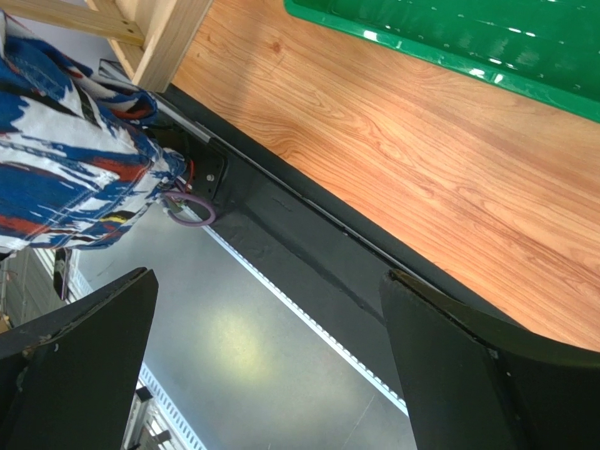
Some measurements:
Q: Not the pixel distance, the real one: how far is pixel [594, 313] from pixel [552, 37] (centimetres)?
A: 22.3cm
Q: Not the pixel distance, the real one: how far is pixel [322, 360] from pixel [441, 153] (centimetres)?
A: 28.0cm
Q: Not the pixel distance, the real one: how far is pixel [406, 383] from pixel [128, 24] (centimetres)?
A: 72.5cm
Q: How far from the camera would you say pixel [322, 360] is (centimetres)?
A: 50.1cm
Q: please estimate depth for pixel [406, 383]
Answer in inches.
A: 4.8in
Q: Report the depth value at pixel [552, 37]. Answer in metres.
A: 0.334m
